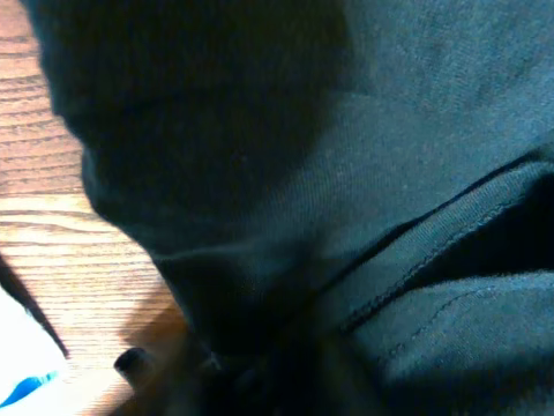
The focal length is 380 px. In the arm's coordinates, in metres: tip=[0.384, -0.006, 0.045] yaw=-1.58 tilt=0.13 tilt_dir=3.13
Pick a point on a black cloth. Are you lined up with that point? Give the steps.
Black cloth: at (360, 161)
Going straight down, the gripper lands at: (264, 326)
Offset right in the image ≈ 0.023 m
Offset up in the image ≈ 0.042 m
Image right, in the arm's axes = (cos(yaw), sin(yaw)) = (cos(-1.58), sin(-1.58)) = (-0.009, -1.000)
Image up, in the arm's axes = (-sin(yaw), cos(yaw)) = (1.000, -0.009)
Move = offset right · image right + offset up · image up = 0.023 · (-0.009, -1.000) + 0.042 · (1.000, -0.009) = (0.042, -0.023) m
Goal = tip + move = (0.384, -0.006) + (0.042, -0.023) = (0.426, -0.029) m
Distance to move = √(0.042² + (-0.023)²) = 0.048 m
Lined up (within 0.02 m)? 0.048 ≥ 0.02, so no
